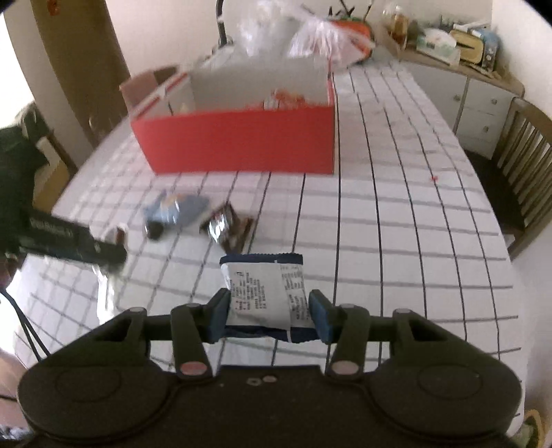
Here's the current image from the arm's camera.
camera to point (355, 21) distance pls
about 49.7 cm
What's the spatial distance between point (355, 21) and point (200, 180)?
about 62.5 cm
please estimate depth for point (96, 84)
about 168.1 cm
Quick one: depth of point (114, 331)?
about 7.0 cm
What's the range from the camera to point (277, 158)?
about 31.6 cm
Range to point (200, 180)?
about 35.5 cm
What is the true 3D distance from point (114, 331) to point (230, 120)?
about 26.1 cm
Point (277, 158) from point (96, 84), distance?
about 251.2 cm
